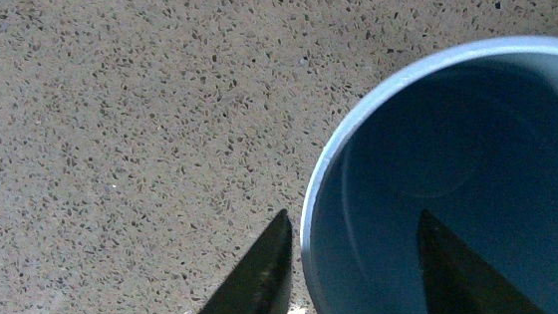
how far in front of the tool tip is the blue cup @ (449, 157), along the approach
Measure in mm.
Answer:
Around 70 mm.
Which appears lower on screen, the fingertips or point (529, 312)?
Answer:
Point (529, 312).
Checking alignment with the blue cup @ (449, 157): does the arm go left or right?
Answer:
Right.
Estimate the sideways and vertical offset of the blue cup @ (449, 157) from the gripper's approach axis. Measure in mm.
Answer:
52 mm right, then 24 mm down.
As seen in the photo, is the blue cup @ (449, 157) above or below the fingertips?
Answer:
Above.
